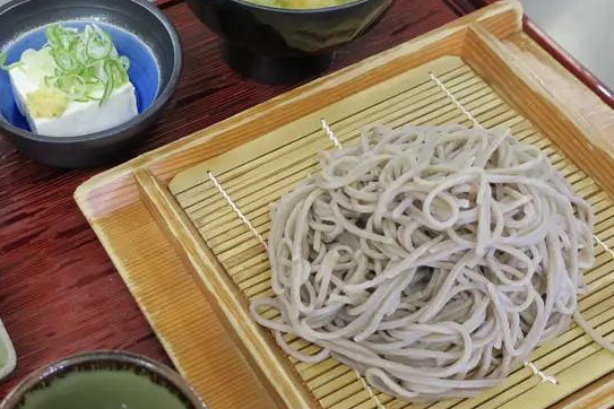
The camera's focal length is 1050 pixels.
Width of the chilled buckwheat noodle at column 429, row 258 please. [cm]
15.0
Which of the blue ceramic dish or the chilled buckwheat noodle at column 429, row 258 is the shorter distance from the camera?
chilled buckwheat noodle
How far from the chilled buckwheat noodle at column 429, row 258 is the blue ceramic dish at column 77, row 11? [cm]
22.1
